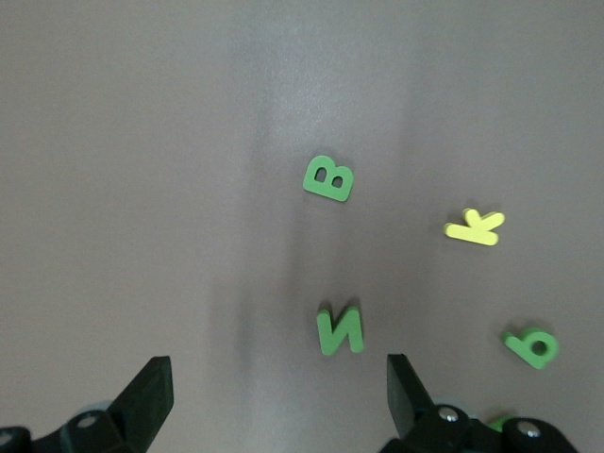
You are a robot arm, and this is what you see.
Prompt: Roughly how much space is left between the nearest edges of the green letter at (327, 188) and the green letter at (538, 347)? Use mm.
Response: 142 mm

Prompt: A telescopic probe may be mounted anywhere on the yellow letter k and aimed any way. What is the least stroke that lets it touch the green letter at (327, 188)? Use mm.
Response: 66 mm

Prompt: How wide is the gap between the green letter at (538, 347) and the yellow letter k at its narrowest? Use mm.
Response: 64 mm

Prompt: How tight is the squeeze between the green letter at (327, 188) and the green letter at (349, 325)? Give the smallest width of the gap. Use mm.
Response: 73 mm

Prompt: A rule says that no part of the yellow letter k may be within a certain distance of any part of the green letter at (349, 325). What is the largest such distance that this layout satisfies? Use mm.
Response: 77 mm

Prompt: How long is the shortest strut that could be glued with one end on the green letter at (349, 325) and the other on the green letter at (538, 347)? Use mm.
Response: 95 mm

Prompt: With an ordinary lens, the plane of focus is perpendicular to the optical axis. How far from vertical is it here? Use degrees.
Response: 80°

